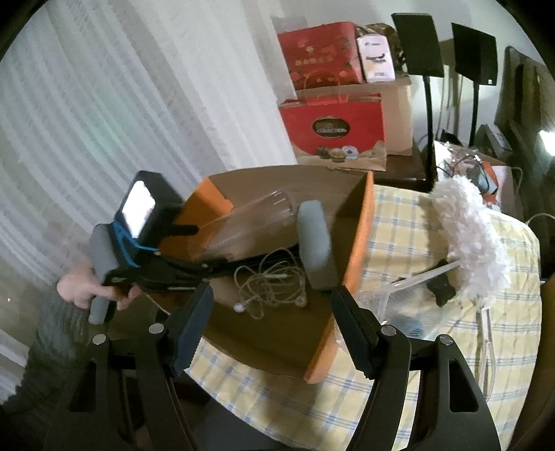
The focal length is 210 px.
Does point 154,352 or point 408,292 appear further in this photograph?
point 408,292

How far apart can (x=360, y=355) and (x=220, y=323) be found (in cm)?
22.8

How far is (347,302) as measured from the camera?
0.091 metres

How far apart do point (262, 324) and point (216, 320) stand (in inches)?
2.53

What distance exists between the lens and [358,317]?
3.15 inches

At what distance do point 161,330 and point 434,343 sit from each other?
0.358 ft

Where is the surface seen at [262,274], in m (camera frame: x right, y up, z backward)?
(-0.016, -0.058, -0.284)

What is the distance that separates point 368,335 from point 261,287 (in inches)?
8.51

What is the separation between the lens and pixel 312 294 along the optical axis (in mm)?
253

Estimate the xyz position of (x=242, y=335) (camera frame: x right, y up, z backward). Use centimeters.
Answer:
(-3.9, -13.0, -24.1)

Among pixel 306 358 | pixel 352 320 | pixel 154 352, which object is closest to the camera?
pixel 154 352

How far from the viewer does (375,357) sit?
0.199 feet

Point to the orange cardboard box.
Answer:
(359, 236)

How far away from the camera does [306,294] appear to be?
0.838ft

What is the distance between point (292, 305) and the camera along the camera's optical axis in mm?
251

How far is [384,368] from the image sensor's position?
0.167ft

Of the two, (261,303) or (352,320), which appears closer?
(352,320)

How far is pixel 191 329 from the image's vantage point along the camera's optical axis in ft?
0.253
